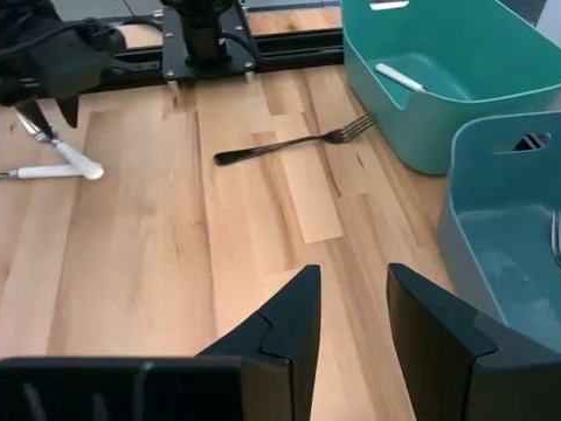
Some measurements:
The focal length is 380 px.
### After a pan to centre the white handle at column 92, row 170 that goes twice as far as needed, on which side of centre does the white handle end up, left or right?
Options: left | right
right

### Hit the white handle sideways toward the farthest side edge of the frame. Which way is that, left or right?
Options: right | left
right

